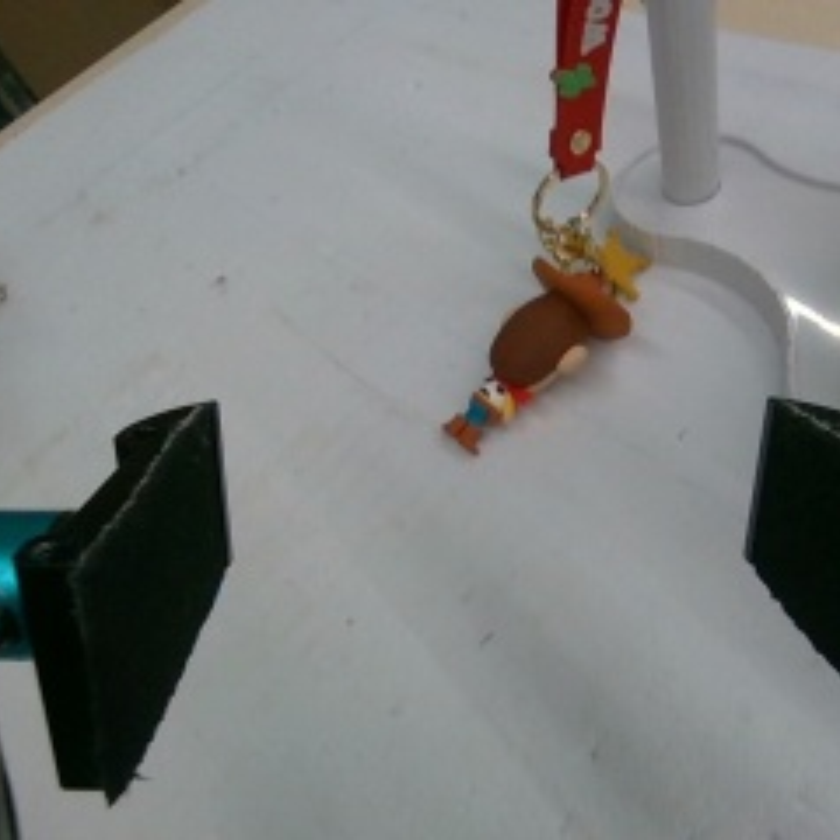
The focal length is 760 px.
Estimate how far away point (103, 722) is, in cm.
6.8
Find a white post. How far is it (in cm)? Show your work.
Position in the image: (680, 71)
Edges: (657, 103), (717, 102)
Size in pixels = sqrt((717 - 657)**2 + (103 - 102)**2) = 60 px
Real size ~ 1.9 cm
Depth = focal length * real size / size in pixels = 760 * 1.9 / 60 = 24.1 cm
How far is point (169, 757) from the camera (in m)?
0.226
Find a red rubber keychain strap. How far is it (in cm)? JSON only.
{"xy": [582, 134], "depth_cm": 24.0}
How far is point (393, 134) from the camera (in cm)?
38.4
